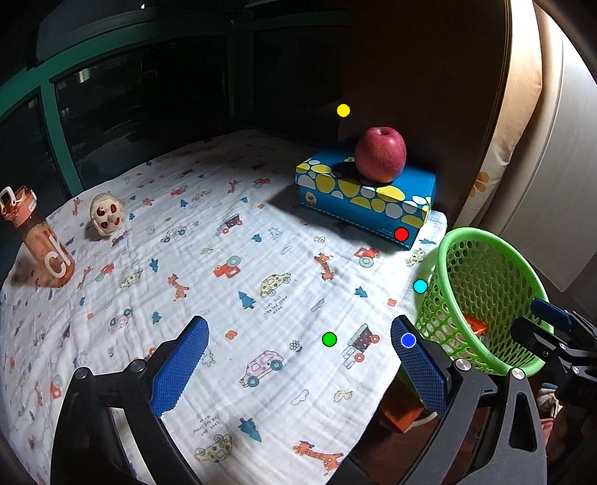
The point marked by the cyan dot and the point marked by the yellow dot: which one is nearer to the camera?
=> The point marked by the cyan dot
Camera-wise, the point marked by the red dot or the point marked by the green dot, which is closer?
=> The point marked by the green dot
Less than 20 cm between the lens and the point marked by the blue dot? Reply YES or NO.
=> YES
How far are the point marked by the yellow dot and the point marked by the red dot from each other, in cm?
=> 29.7 cm
